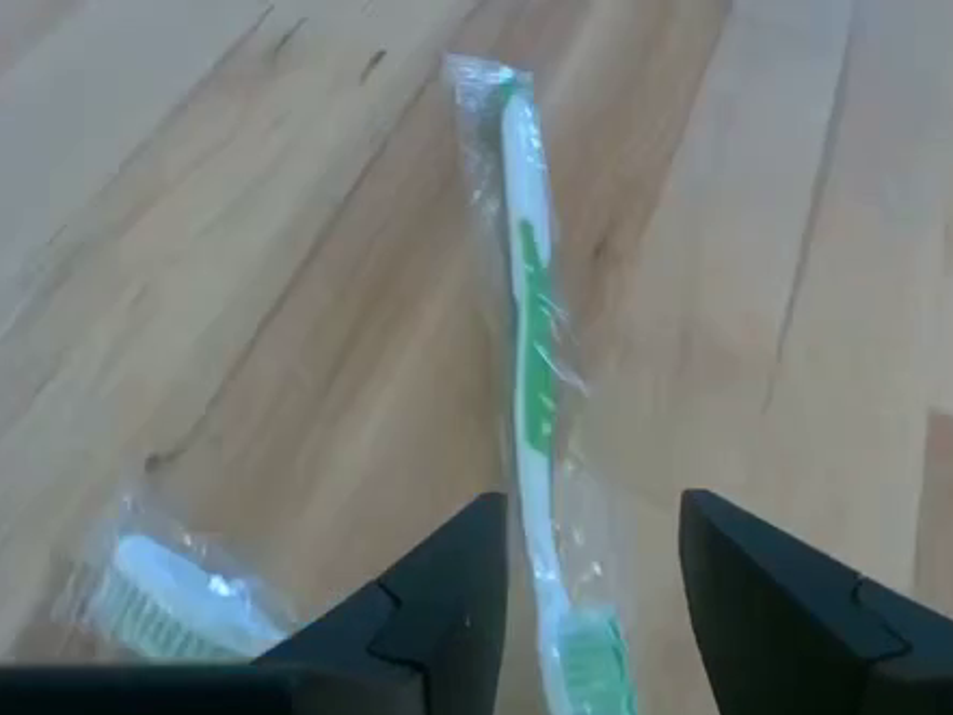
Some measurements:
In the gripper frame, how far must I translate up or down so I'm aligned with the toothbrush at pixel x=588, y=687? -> down: 0.045 m
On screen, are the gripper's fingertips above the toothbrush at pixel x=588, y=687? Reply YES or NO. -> YES
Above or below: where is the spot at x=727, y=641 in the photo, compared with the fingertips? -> below
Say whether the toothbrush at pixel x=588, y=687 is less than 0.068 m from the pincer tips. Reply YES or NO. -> YES
